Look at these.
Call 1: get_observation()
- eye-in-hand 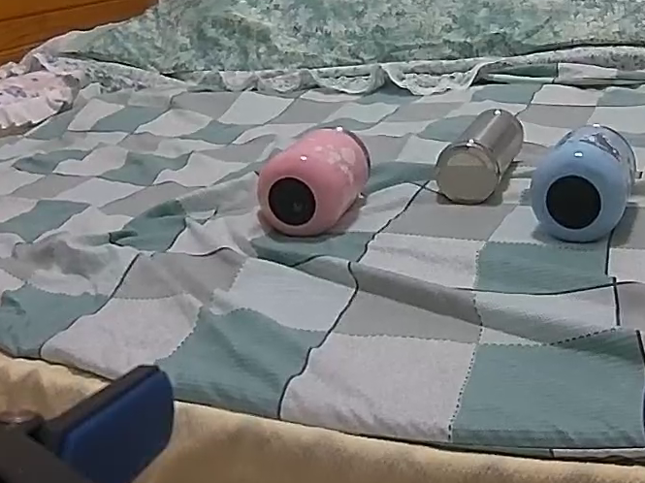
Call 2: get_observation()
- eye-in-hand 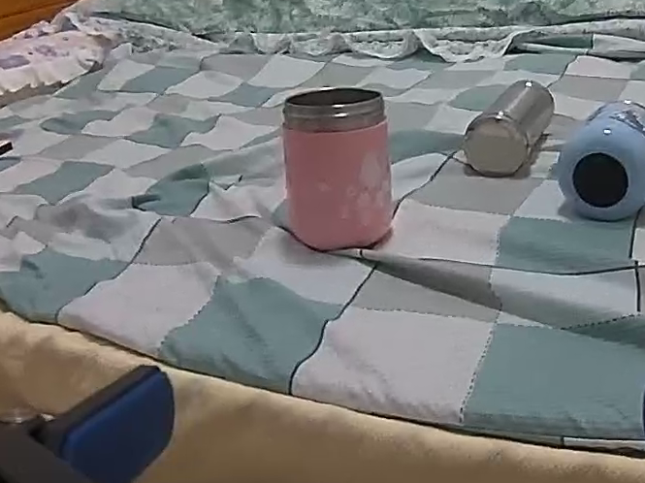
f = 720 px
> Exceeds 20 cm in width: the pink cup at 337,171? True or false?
false
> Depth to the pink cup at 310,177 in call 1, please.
about 60.9 cm
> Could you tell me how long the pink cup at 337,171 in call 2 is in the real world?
about 12.5 cm
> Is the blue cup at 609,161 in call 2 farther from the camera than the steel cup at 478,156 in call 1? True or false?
false
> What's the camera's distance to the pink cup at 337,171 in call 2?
about 51.3 cm
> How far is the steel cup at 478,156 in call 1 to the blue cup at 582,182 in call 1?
about 14.7 cm
